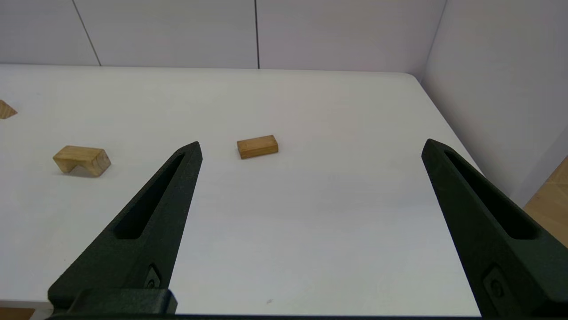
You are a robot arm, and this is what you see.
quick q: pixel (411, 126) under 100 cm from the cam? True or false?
True.
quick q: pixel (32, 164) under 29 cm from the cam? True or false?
False.
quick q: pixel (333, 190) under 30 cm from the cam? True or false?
False.
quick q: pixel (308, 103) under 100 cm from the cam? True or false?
True.
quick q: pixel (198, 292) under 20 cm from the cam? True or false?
False.
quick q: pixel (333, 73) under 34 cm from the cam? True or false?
False.
